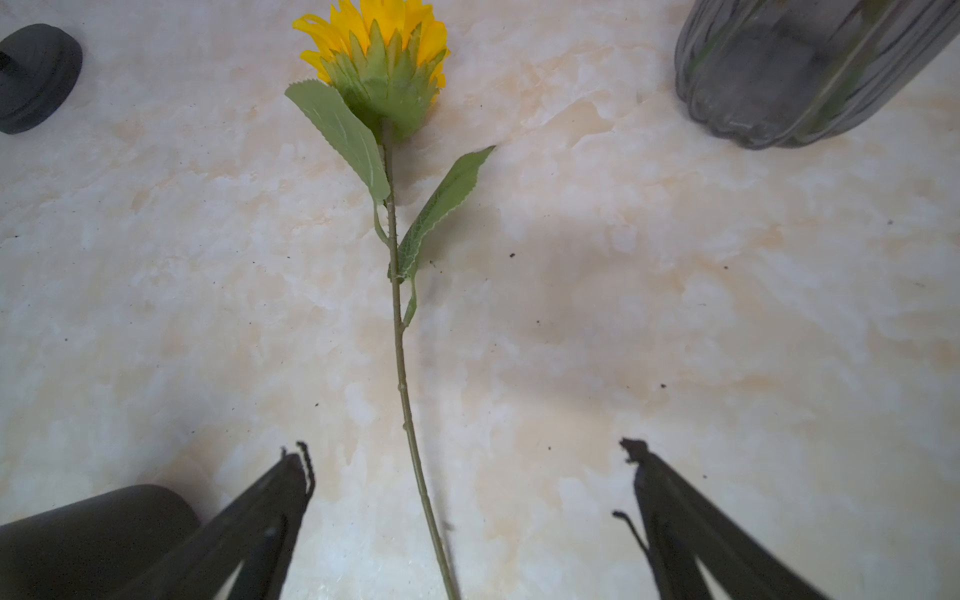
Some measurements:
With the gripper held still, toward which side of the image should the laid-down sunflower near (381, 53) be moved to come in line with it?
Right
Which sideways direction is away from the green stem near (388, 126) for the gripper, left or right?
Right
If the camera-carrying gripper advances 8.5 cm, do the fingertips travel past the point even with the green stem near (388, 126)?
No
